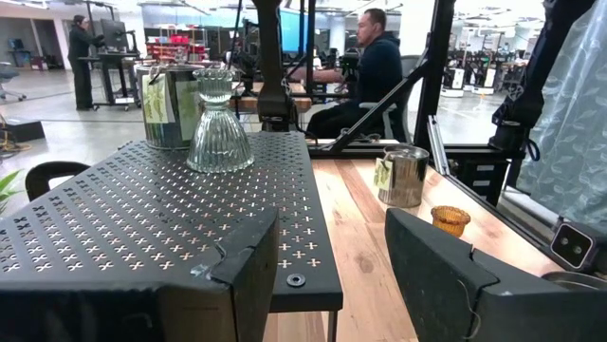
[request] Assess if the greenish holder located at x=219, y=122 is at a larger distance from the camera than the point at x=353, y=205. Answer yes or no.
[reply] No
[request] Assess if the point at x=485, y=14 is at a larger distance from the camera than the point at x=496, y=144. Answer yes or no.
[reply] Yes
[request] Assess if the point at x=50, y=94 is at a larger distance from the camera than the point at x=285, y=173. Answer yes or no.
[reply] Yes
